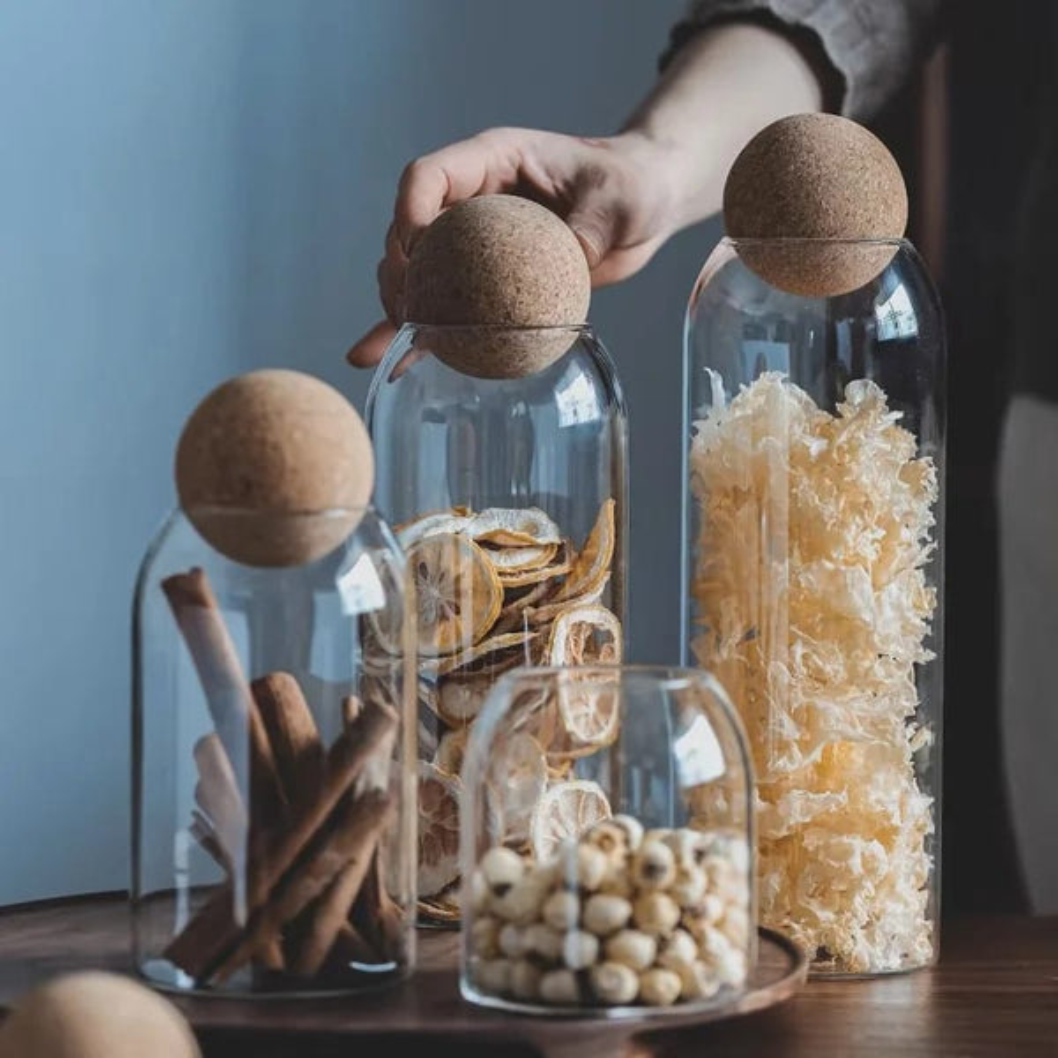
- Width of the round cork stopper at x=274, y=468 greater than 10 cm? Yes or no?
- no
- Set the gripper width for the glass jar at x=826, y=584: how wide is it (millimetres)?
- 92 mm
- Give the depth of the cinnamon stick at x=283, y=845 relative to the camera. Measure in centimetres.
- 98.9 cm
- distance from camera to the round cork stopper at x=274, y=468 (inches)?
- 38.3 in
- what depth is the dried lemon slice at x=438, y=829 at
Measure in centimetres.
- 111.5 cm
